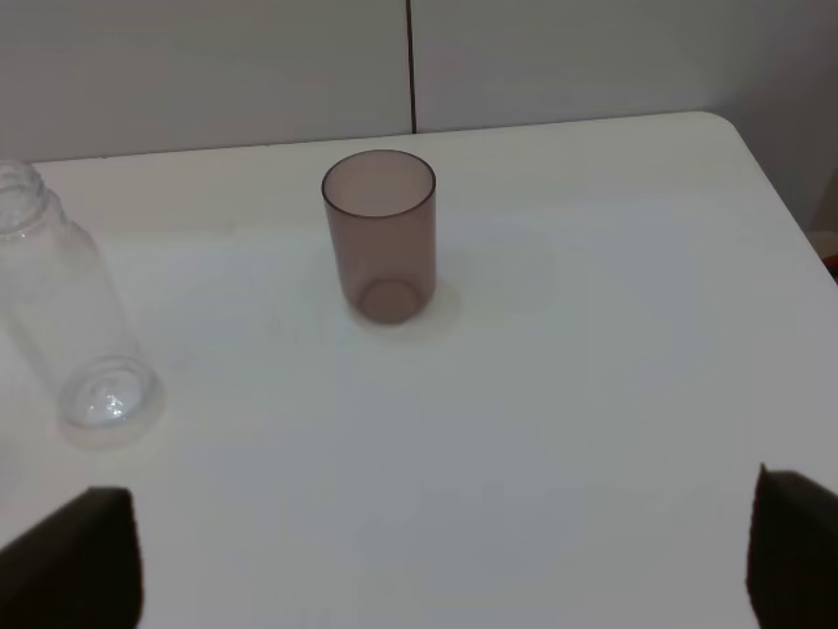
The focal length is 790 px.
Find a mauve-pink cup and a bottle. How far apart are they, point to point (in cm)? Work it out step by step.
Mauve-pink cup: pixel (381, 236), depth ≈ 45.8 cm
Bottle: pixel (64, 321), depth ≈ 40.9 cm
Difference across the image ≈ 16.8 cm
Depth difference = 45.8 - 40.9 = 4.9 cm
Total distance = √(difference across the image² + depth difference²) = √(16.8² + 4.9²) = 17.5 cm
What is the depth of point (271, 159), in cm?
67.2
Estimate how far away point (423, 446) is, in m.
0.45
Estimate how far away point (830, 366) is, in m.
0.47
